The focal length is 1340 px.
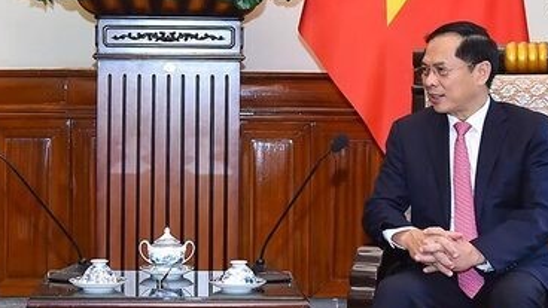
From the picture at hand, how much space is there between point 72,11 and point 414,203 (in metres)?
2.18

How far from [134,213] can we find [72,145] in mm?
1349

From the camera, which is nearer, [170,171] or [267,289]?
[267,289]

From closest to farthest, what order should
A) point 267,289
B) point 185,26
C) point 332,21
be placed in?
point 267,289 → point 185,26 → point 332,21

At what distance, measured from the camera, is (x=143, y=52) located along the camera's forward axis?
3.72m

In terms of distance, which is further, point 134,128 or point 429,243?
point 134,128

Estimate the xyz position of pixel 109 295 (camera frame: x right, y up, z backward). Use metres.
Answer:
(-0.36, -0.31, -2.94)

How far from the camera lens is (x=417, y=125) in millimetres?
3396

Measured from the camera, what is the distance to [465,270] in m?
3.15

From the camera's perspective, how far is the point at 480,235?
323 centimetres

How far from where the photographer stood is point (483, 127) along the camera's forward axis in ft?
10.9

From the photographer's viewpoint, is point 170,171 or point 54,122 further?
point 54,122

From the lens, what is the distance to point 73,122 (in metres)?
4.99

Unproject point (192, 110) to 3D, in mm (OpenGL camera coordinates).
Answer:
(-227, 121, -3754)

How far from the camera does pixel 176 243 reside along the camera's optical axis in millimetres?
3180

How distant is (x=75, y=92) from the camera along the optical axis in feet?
16.3

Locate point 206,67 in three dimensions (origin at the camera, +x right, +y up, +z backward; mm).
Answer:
(-189, 241, -3749)

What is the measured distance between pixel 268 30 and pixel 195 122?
4.92ft

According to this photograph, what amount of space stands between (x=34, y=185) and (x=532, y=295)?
2.49 meters

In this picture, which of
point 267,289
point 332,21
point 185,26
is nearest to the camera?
point 267,289

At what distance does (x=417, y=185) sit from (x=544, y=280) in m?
0.40

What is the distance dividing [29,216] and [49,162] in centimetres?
22

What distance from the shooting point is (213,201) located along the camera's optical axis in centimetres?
375
